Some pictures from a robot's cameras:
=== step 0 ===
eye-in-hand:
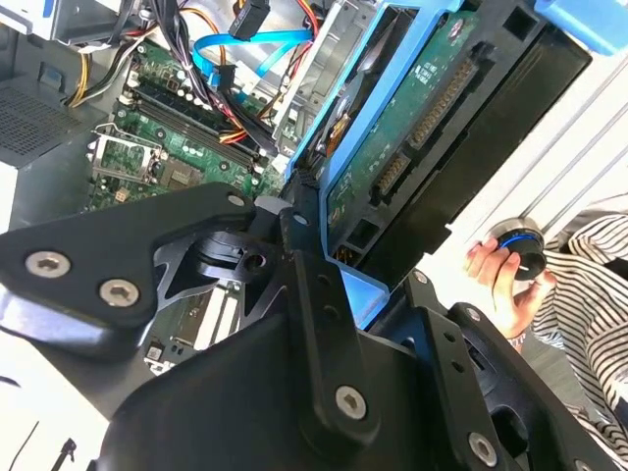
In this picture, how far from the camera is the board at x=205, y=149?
429 mm.
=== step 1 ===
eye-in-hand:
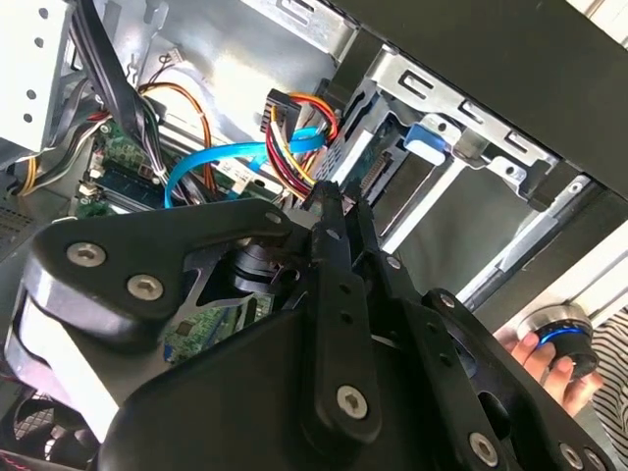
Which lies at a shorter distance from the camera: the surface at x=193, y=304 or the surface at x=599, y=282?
The surface at x=193, y=304.
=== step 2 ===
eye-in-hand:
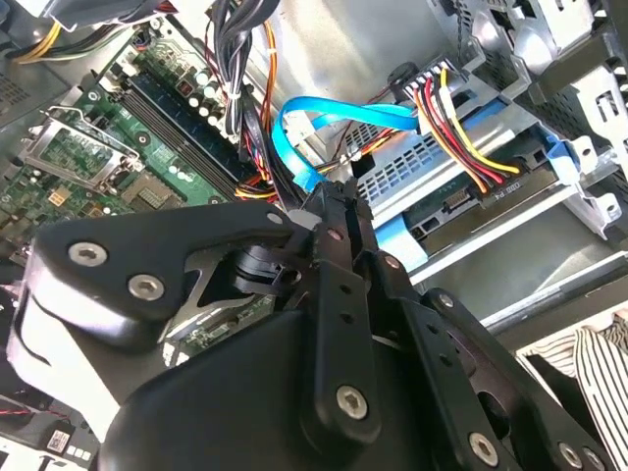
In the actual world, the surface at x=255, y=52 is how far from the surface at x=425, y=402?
267 mm.
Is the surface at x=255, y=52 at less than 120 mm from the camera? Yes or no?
No.
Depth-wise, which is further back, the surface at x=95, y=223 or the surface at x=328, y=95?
The surface at x=328, y=95.
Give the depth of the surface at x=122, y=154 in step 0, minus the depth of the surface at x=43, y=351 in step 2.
364 mm.
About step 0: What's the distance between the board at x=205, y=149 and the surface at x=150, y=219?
365 mm.
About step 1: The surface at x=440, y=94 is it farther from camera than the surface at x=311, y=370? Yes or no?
Yes.
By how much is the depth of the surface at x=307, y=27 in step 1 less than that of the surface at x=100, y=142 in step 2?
161 mm.
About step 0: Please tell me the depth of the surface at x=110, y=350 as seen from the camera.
63 mm.
